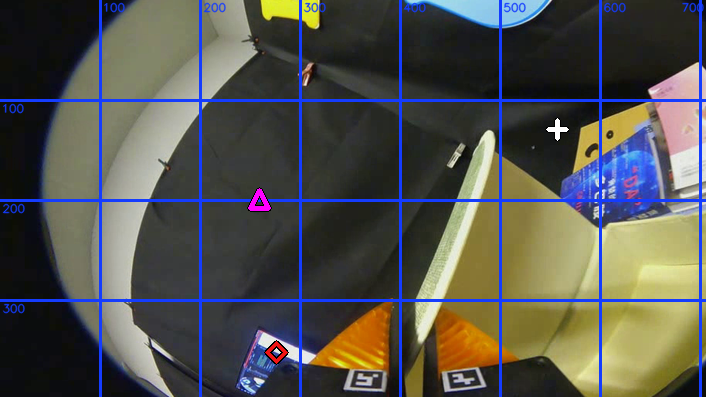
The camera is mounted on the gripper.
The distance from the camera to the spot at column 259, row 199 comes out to 89 centimetres.
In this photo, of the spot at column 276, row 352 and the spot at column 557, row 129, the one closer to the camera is the spot at column 557, row 129.
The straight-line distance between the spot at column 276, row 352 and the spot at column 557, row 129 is 129 centimetres.
